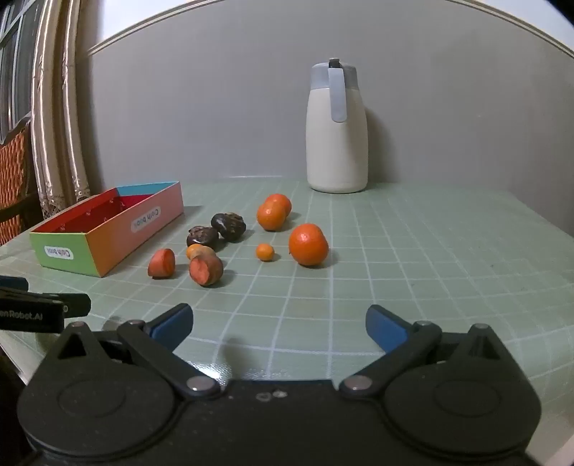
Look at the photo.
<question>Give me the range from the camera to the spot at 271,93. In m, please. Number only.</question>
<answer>0.597</answer>
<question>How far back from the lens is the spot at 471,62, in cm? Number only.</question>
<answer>43.6</answer>
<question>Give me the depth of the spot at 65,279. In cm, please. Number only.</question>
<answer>27.1</answer>
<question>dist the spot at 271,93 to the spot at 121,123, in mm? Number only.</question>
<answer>510</answer>
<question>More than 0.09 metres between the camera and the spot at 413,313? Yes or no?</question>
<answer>Yes</answer>
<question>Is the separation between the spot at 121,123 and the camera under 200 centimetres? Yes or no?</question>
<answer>Yes</answer>
